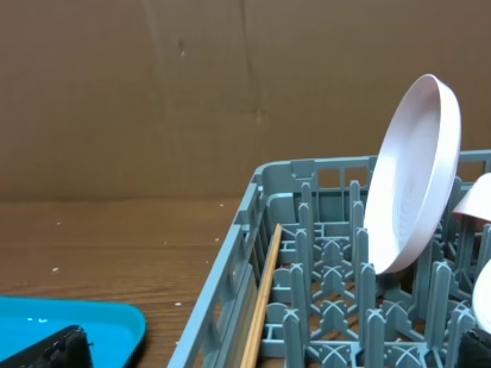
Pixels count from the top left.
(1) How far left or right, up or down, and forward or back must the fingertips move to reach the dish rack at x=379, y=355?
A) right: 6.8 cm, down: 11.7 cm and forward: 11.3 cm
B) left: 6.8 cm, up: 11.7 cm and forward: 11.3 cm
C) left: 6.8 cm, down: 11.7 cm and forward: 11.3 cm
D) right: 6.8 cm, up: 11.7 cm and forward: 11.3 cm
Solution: A
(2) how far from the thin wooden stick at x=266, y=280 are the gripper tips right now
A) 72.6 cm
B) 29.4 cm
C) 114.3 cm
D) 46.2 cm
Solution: B
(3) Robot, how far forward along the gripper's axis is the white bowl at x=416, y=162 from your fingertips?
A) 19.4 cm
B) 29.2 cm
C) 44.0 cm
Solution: B
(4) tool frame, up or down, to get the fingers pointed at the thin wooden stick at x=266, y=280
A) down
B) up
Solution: A
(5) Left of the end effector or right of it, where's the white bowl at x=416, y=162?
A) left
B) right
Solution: B
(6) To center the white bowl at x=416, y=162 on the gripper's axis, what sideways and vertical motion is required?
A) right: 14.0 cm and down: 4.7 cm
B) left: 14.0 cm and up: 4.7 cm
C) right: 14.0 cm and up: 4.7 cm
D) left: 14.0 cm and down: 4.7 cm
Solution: A
